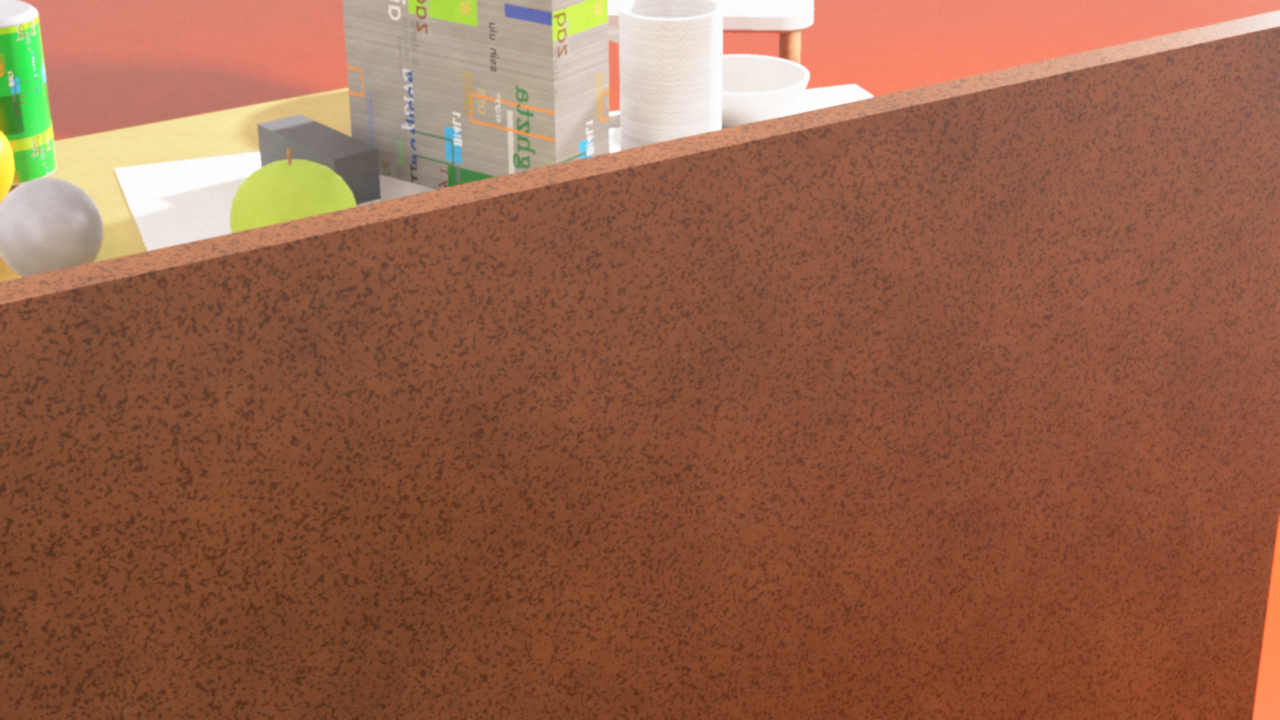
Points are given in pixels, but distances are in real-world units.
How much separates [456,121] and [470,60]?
4.8 centimetres

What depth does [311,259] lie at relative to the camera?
2.565 ft

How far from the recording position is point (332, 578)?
0.836 meters

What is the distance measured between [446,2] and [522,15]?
0.066 metres

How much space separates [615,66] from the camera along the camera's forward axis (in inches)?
164.54

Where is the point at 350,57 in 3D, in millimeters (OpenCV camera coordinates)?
(-205, -214, 1507)

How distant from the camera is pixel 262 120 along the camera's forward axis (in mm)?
1651

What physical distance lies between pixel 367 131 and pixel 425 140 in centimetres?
5.6

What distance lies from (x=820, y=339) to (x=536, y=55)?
52.5 centimetres

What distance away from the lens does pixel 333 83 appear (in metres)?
4.087

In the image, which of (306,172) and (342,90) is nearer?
(306,172)

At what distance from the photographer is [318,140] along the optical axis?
4.871 feet

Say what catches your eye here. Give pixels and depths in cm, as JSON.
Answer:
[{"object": "bowl", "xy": [757, 80], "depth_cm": 167.4}, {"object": "ball", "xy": [49, 227], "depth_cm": 130.4}]

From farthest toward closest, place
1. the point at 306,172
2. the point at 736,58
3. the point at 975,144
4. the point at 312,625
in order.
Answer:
the point at 736,58 > the point at 306,172 > the point at 975,144 > the point at 312,625

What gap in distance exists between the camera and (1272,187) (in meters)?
1.072

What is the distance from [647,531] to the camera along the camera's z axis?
3.015ft

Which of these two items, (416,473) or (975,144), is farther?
(975,144)

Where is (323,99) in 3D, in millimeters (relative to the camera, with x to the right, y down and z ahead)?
(-253, -208, 1700)
